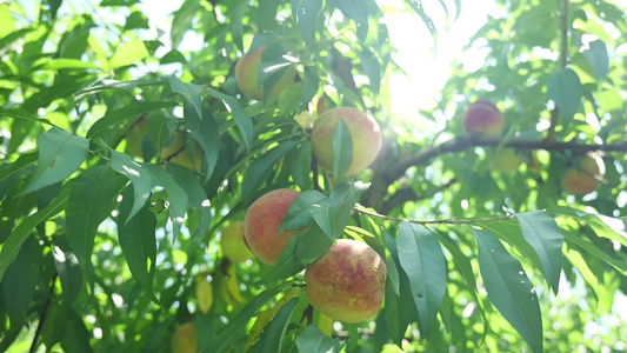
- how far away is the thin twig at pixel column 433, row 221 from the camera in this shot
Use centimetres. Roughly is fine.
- 80 cm
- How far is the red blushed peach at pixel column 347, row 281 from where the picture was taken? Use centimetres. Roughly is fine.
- 78 cm
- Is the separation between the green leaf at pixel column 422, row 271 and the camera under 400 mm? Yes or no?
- no
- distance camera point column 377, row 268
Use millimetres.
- 789 mm
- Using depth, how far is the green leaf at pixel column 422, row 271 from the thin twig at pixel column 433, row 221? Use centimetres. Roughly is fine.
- 10 cm
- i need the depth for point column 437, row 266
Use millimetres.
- 717 mm
